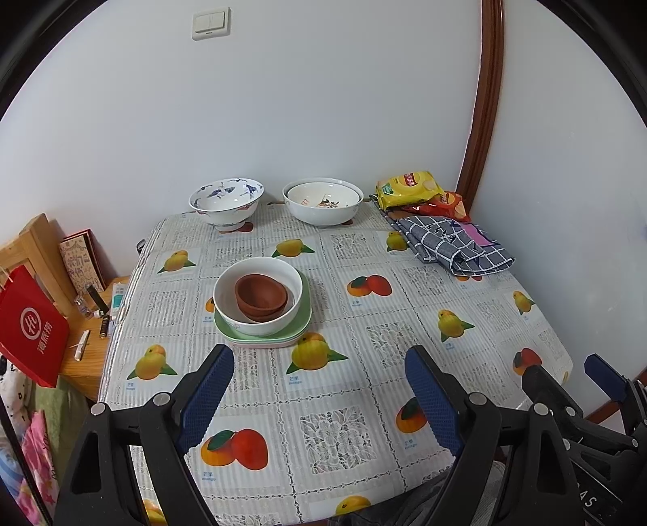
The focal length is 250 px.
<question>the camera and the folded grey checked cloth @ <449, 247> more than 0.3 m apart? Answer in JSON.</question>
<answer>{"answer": true}</answer>
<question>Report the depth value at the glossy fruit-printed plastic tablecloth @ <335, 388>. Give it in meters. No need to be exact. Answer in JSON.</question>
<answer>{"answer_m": 0.30}</answer>
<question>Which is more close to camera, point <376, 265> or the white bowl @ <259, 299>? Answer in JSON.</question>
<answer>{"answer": "white bowl @ <259, 299>"}</answer>
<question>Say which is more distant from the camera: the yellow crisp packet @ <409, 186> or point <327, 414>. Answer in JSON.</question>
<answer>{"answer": "yellow crisp packet @ <409, 186>"}</answer>
